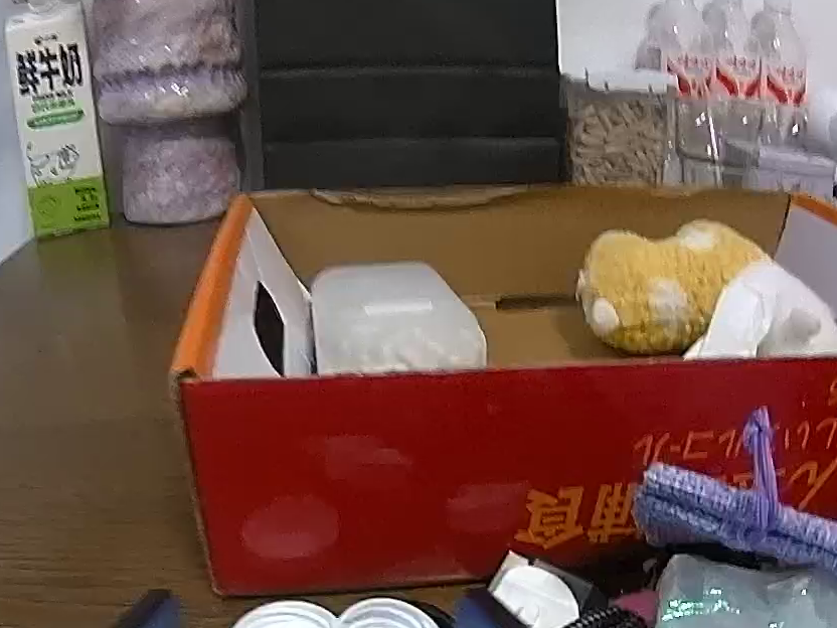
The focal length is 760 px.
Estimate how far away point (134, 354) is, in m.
0.390
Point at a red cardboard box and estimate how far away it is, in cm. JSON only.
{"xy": [405, 478], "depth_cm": 19.4}
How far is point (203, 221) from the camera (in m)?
0.639
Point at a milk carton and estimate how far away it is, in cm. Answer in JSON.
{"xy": [48, 56], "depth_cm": 58.2}
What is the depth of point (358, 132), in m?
0.601
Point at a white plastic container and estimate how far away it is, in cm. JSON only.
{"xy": [377, 315], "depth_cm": 29.4}
